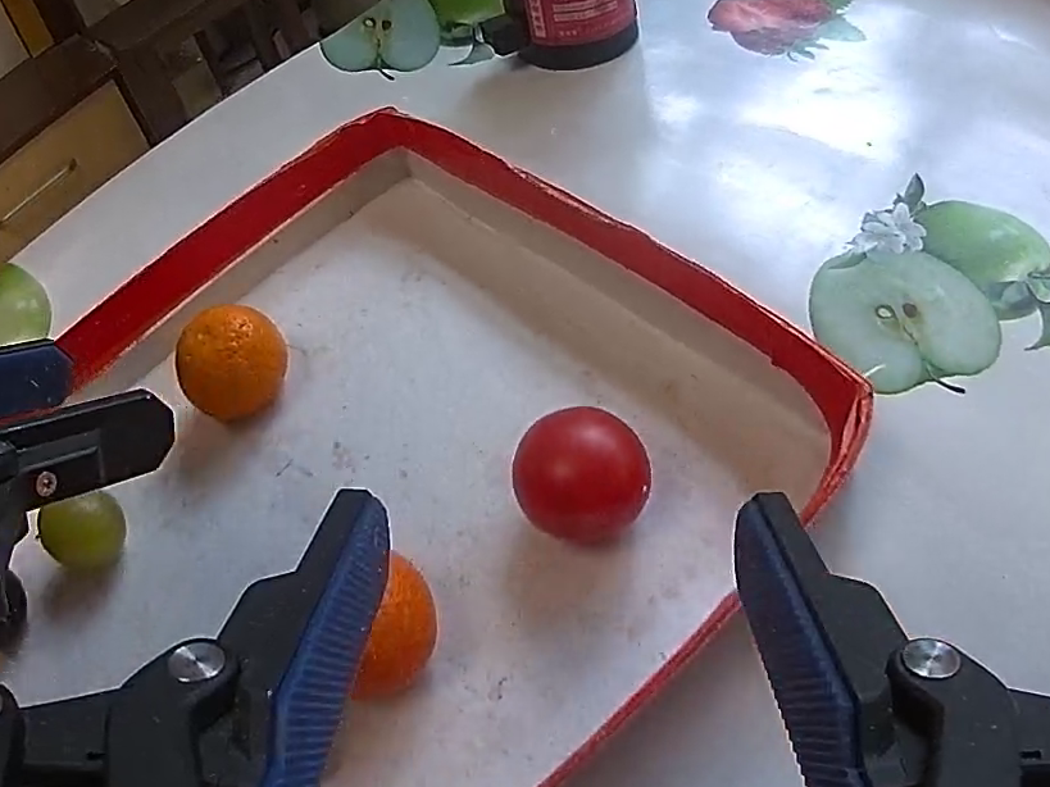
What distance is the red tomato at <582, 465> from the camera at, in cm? 17.3 cm
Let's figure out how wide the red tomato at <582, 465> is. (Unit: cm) 3.2 cm
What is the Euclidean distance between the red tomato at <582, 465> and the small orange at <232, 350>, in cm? 11.1 cm
